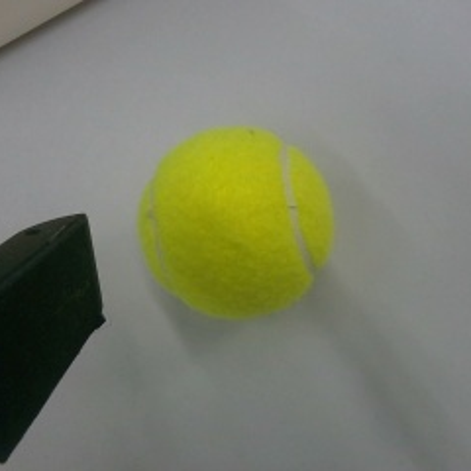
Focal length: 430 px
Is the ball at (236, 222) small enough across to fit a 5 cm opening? no
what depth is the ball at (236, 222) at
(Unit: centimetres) The camera is 12.6 cm from the ball at (236, 222).
